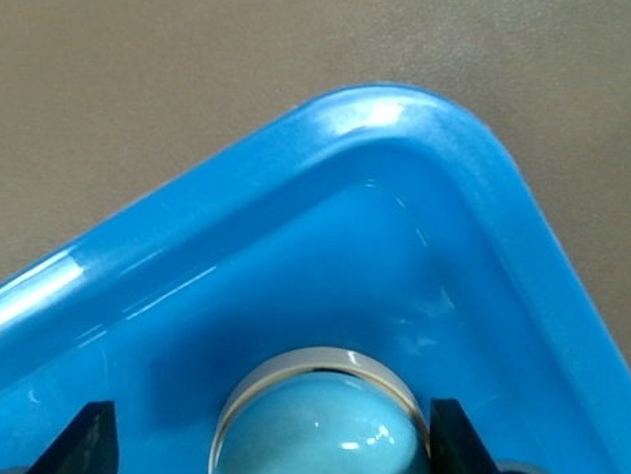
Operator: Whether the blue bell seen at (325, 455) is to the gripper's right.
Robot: Yes.
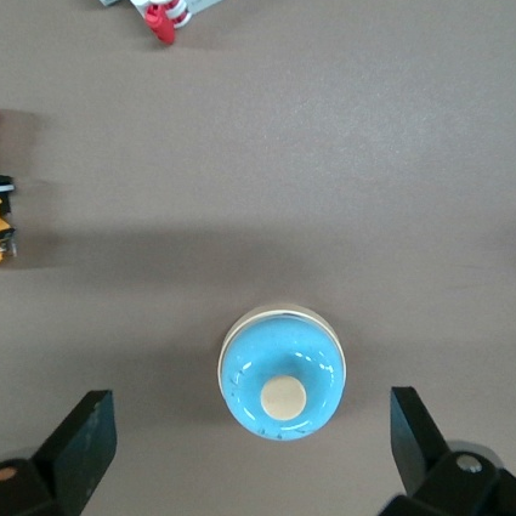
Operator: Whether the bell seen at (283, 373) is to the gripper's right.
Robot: Yes.
